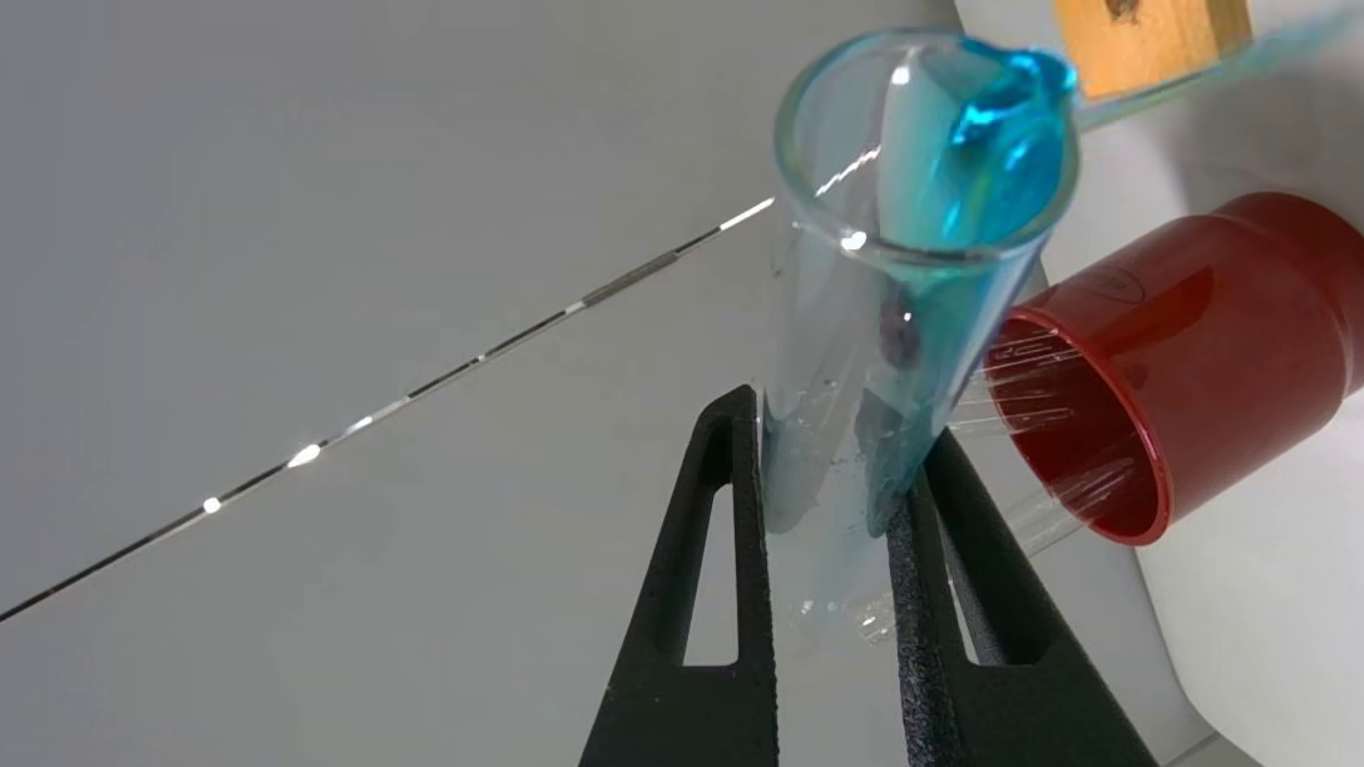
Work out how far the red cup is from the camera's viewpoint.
About 217 mm
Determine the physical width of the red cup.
About 73 mm
